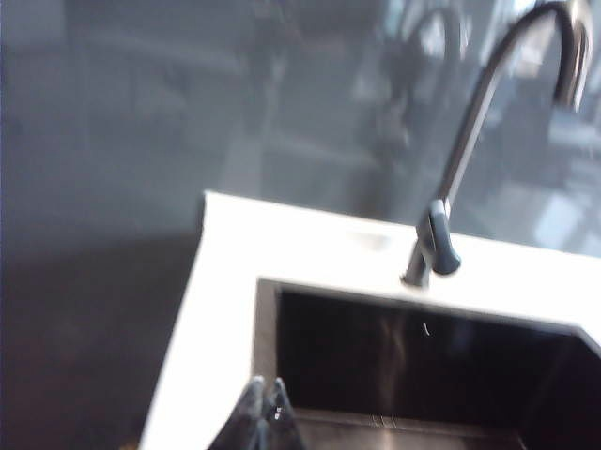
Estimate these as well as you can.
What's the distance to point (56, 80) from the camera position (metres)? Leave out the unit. 0.583
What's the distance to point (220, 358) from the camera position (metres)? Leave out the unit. 0.435
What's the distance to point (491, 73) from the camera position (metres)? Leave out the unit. 0.526
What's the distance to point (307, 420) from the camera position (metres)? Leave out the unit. 0.648
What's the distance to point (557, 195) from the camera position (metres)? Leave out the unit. 0.713
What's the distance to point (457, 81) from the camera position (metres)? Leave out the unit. 0.622
